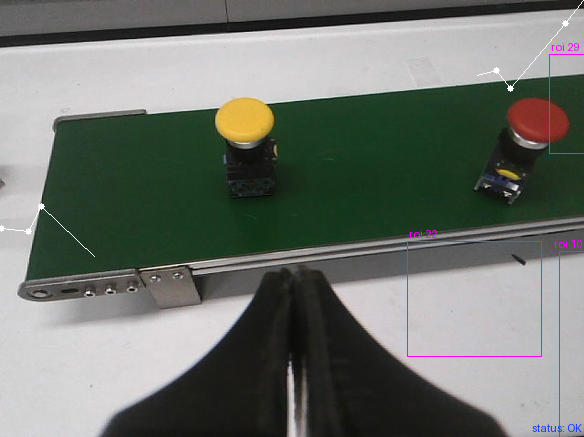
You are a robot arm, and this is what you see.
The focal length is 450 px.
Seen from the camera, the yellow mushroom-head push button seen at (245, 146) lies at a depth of 30 centimetres.
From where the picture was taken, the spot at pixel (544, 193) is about 35 centimetres away.
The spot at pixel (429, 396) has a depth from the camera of 7 centimetres.
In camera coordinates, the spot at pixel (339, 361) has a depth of 8 centimetres.
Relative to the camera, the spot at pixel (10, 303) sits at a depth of 37 centimetres.
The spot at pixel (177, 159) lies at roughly 37 centimetres from the camera.
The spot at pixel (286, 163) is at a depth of 36 centimetres.
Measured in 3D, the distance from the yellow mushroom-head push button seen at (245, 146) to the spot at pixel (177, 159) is 9 centimetres.
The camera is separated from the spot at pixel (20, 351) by 35 centimetres.
